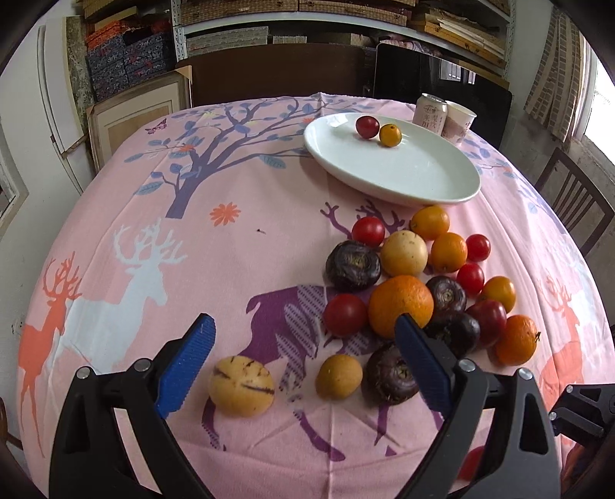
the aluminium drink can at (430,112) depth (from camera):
338 millimeters.
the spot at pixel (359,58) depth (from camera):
814 millimeters.
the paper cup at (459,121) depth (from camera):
335 millimeters.
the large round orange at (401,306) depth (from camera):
131 millimeters.
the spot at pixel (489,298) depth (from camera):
152 millimeters.
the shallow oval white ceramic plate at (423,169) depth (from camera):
299 millimeters.
